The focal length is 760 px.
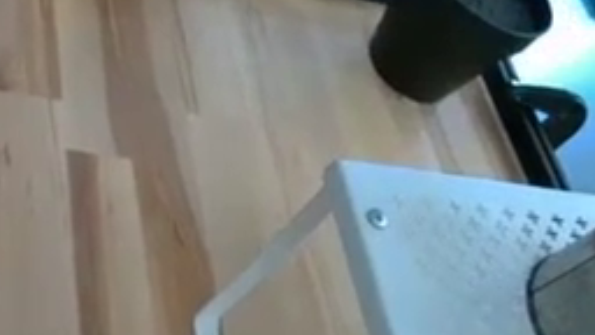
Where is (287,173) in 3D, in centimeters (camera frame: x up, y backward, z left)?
(-0.5, -54.6, 0.9)

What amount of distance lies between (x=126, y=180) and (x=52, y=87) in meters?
0.081

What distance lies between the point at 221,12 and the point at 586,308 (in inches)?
15.31

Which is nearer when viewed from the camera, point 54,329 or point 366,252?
point 366,252

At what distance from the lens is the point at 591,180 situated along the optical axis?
8.221 feet

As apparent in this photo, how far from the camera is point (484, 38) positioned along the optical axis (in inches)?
24.03

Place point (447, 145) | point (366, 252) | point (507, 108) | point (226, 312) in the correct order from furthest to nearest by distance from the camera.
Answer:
1. point (507, 108)
2. point (447, 145)
3. point (226, 312)
4. point (366, 252)

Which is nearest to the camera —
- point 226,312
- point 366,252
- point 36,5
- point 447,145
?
point 366,252

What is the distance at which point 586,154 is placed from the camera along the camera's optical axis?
2574mm

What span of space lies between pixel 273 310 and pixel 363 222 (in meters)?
0.170

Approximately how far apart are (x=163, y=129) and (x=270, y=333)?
15.7 centimetres

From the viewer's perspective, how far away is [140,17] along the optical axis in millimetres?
565

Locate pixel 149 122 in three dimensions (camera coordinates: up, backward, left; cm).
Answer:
(3.1, -50.7, 10.0)

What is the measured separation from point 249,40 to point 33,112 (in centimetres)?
20.8

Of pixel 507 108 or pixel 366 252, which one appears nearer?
pixel 366 252

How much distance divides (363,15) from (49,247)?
1.332 ft

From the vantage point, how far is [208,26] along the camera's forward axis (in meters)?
0.598

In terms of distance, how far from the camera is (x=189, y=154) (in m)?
0.509

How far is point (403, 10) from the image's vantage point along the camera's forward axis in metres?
0.636

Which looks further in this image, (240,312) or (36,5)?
(36,5)

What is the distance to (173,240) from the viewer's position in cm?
45.9

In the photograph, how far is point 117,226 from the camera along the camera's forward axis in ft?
1.452

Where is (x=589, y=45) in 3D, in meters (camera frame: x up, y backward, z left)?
(0.422, -3.032, -1.017)
